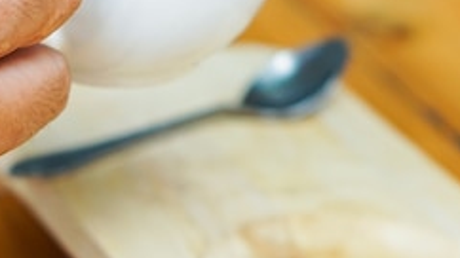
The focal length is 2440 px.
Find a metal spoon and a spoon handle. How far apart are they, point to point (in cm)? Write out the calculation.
Metal spoon: at (263, 99), depth ~ 76.8 cm
Spoon handle: at (99, 148), depth ~ 73.5 cm
Difference across the image ~ 5.3 cm
Depth difference = 76.8 - 73.5 = 3.3 cm
Total distance = sqrt(difference across the image**2 + depth difference**2) = sqrt(5.3**2 + 3.3**2) = 6.2 cm
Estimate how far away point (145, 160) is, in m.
0.740
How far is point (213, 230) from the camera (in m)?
0.703
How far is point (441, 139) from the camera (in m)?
0.782
